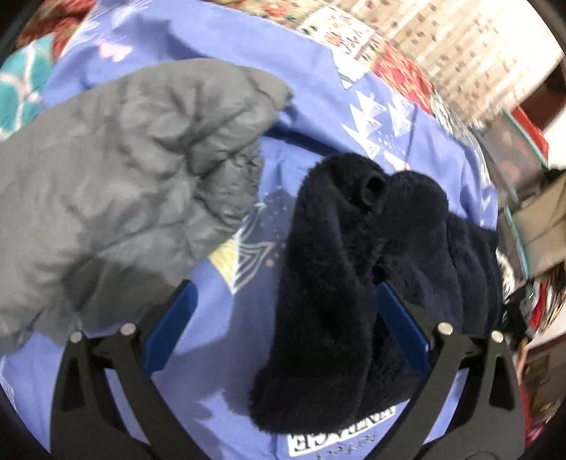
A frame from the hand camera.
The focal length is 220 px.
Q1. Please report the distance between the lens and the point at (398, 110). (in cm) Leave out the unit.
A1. 36.1

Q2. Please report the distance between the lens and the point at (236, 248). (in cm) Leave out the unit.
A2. 20.5

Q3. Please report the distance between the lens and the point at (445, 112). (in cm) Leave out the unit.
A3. 49.4

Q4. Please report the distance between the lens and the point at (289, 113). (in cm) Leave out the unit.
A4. 26.8

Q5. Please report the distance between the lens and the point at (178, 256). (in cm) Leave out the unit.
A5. 14.2

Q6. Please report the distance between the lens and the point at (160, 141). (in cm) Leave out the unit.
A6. 12.7

